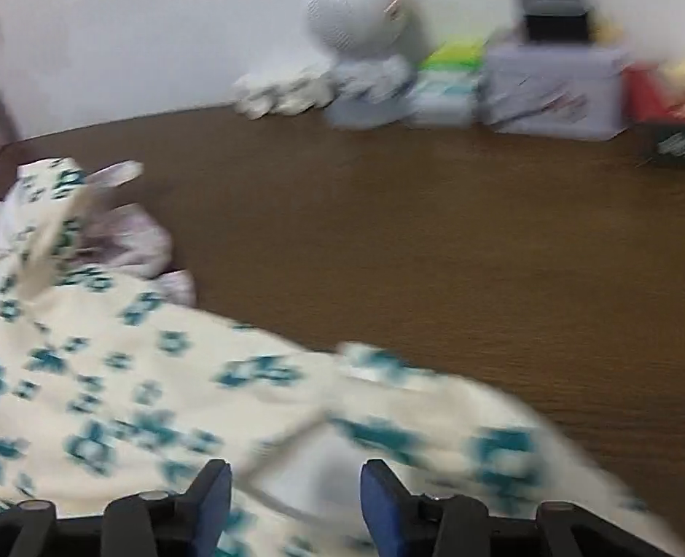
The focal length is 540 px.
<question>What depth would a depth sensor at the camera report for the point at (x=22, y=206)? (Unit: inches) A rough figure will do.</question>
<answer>That's 15 inches.</answer>
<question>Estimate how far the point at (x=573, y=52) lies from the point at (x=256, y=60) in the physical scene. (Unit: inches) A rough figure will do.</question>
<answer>Roughly 12 inches.</answer>
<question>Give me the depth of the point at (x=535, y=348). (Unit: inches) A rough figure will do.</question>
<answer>9 inches.</answer>
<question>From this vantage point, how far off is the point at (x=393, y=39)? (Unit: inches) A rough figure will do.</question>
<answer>Estimated at 16 inches.</answer>
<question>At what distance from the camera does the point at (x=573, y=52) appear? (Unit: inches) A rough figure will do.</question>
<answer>The point at (x=573, y=52) sits about 13 inches away.</answer>
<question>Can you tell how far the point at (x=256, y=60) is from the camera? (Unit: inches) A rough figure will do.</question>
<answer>Its depth is about 20 inches.</answer>
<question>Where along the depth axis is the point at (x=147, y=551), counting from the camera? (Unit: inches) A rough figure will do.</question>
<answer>Its depth is about 3 inches.</answer>
